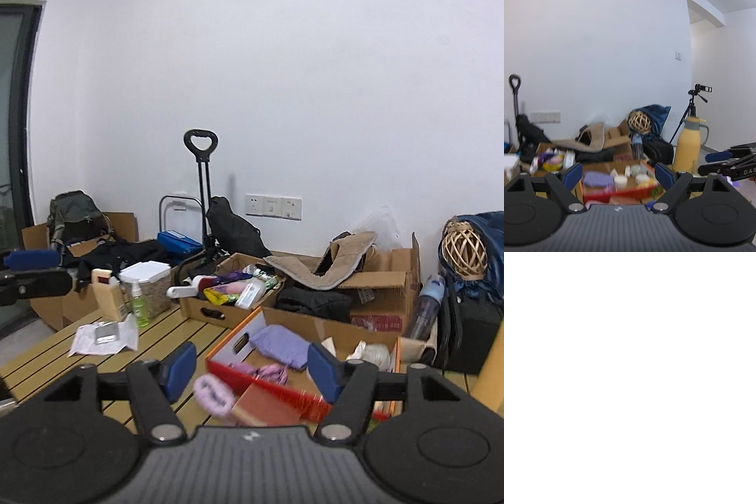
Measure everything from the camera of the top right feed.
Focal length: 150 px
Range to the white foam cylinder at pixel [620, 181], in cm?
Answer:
58.8 cm
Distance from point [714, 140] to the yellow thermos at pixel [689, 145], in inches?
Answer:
75.0 in
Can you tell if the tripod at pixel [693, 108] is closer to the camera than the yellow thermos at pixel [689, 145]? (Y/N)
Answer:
N
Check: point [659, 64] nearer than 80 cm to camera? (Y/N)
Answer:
N
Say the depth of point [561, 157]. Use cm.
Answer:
67.2 cm
